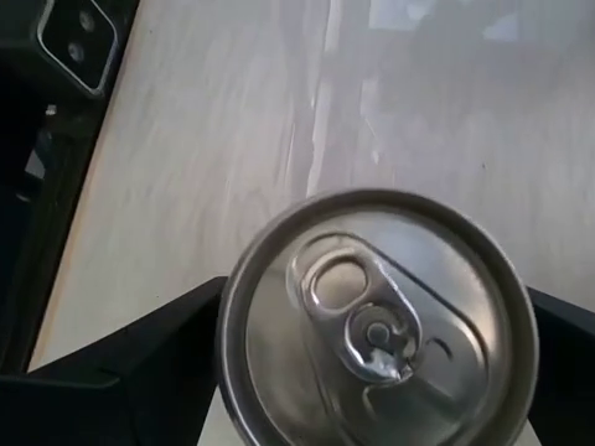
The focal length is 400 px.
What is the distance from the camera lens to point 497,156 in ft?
0.67

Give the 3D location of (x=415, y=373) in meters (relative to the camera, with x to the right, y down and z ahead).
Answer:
(0.022, 0.028, 0.072)

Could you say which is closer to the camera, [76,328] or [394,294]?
[394,294]

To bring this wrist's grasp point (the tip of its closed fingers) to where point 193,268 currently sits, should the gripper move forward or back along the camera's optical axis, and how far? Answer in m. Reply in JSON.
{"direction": "forward", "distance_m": 0.095}

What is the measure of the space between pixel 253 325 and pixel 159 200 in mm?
154

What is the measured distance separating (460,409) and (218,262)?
0.15m

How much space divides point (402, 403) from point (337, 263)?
0.03 metres

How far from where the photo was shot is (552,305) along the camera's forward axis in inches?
3.20

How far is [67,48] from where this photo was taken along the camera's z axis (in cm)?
20.0

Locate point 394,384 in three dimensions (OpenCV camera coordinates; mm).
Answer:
(18, 29, 72)

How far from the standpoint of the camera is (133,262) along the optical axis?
0.21 metres

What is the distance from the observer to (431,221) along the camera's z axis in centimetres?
8.3

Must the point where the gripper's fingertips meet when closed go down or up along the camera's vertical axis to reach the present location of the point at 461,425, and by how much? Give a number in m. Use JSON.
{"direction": "down", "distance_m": 0.018}

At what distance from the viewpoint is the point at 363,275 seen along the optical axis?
0.08m

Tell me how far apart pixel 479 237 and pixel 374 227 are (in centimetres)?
2.1

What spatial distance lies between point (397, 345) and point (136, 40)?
0.24 metres

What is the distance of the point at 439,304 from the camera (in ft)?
0.25

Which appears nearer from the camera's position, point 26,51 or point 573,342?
point 573,342

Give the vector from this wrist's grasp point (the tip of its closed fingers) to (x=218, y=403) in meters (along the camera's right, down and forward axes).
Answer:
(-0.054, 0.064, 0.079)

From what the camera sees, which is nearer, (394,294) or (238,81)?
(394,294)

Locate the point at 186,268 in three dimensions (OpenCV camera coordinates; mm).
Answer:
(-55, 23, 204)

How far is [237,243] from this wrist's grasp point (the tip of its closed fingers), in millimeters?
108

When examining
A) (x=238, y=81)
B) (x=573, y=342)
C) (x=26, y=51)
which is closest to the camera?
(x=573, y=342)

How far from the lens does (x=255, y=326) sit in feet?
0.26

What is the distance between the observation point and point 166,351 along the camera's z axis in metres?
0.07

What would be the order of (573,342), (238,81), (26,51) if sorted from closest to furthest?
(573,342)
(26,51)
(238,81)

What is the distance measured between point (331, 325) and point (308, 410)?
0.052 feet
